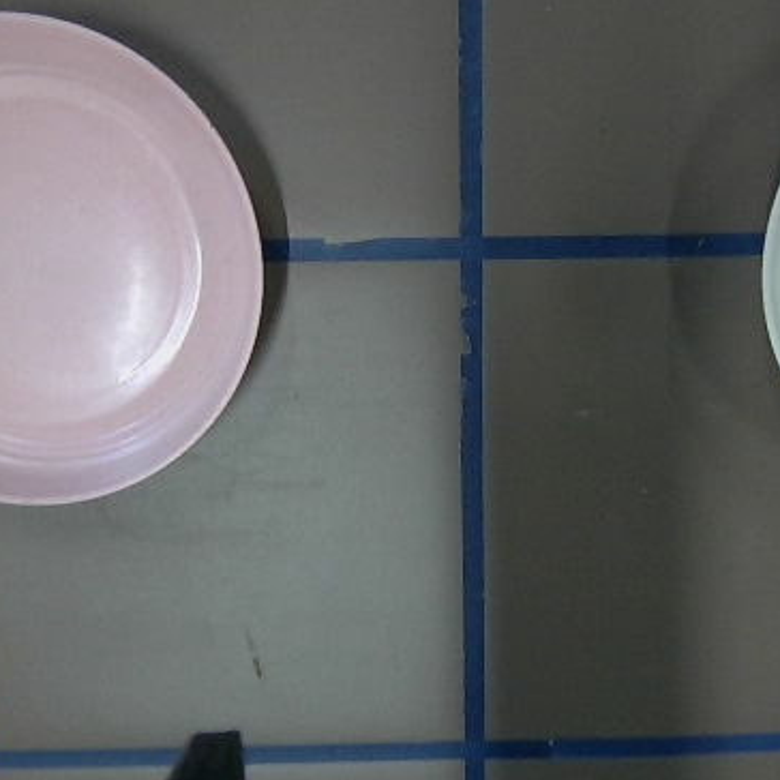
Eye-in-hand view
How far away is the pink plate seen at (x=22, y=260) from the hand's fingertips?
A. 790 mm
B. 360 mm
B.
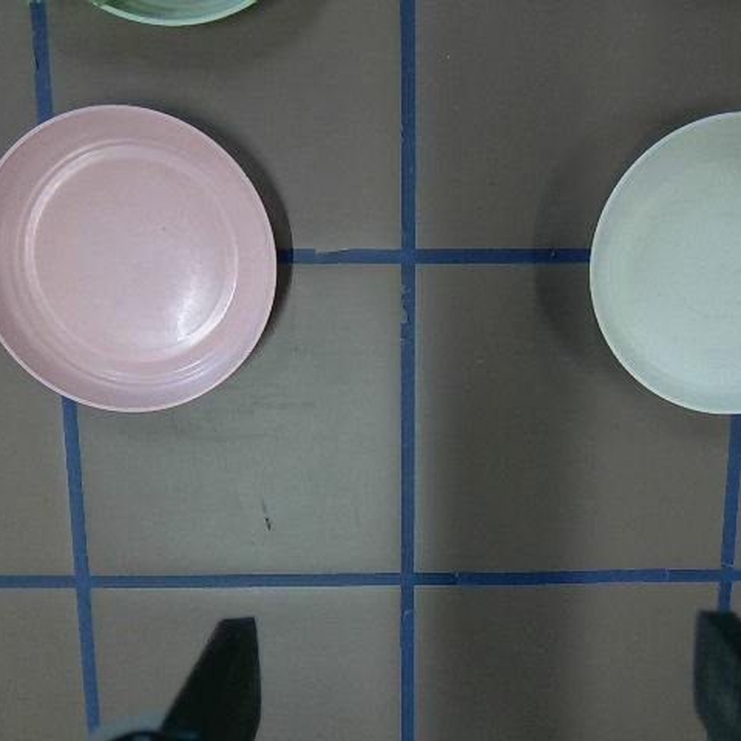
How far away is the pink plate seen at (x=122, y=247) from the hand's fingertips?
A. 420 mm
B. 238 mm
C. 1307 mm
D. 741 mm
A.
